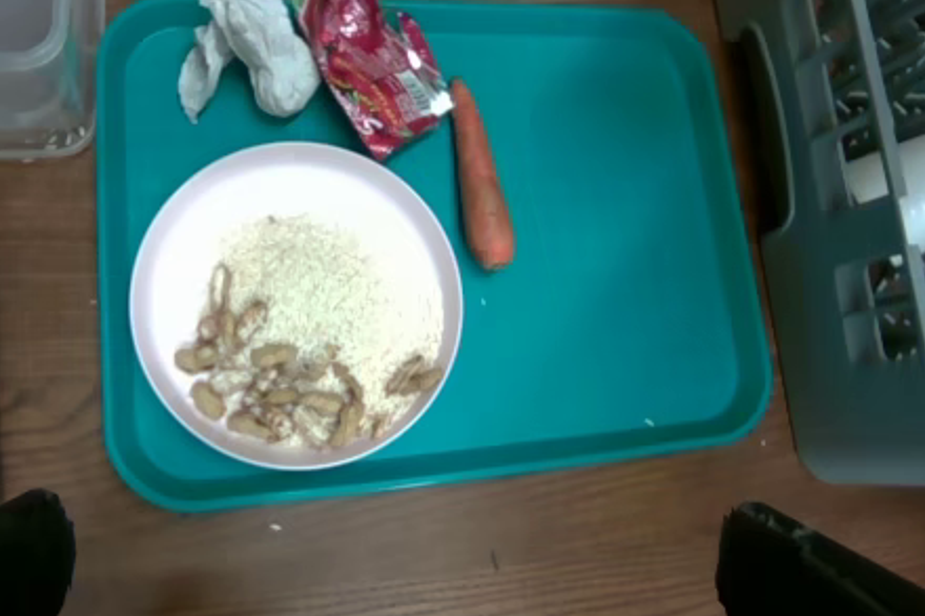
If the camera pans right, does the white plate near (x=280, y=179) leave the frame later or earlier than whatever is at the centre right now? Answer: earlier
Suppose two copies of the white plate near (x=280, y=179) slid sideways at the same speed in opposite directions. Which way, left or right, is the one that exits the photo first going? Answer: left
